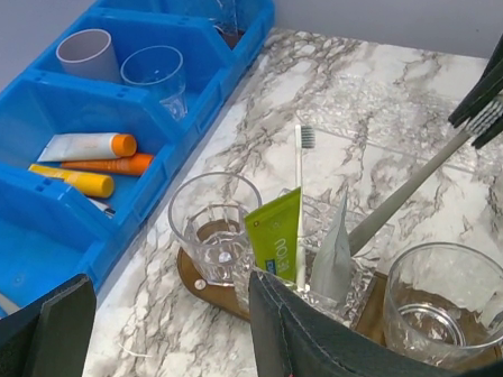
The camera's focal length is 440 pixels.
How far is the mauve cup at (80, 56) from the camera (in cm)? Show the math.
True span ≈ 8.3 cm
Edges: (56, 56), (115, 56)
Span in pixels = 115 − 56 = 59 px
Depth = focal length × true span / span in pixels = 440 × 8.3 / 59 = 61.9 cm
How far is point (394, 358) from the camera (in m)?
0.077
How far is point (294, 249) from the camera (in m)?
0.347
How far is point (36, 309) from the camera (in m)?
0.107
